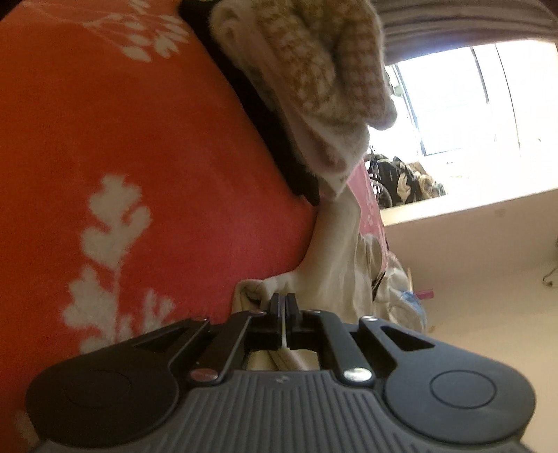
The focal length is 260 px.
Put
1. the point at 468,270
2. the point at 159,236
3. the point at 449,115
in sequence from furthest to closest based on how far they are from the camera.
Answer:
the point at 449,115, the point at 468,270, the point at 159,236

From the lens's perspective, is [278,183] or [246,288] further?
[278,183]

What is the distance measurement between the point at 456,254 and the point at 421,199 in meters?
0.571

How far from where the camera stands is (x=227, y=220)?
0.463ft

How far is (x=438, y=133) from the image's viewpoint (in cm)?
275.2

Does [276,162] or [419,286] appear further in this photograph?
[419,286]

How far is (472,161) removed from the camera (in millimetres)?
2432

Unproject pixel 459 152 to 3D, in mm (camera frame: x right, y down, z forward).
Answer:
(2345, -1147, 2700)

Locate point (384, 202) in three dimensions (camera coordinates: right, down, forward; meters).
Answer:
(0.917, -0.329, 2.185)

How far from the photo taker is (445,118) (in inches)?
102.93

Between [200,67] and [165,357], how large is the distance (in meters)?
0.166

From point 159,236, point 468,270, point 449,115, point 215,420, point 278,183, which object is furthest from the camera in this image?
point 449,115

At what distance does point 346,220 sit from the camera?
25.7cm

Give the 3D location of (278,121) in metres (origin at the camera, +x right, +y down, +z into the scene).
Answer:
(-0.002, -0.093, 0.190)

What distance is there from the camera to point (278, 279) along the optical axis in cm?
17.2

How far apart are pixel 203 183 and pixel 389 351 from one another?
4.45 inches

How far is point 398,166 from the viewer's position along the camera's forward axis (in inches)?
82.22

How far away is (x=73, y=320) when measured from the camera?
0.059 meters

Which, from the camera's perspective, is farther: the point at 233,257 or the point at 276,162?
the point at 276,162

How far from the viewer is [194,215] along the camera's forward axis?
119mm

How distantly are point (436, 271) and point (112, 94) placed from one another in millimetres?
2353

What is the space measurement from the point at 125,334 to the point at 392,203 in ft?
7.708

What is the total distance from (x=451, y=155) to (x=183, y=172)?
3650 millimetres
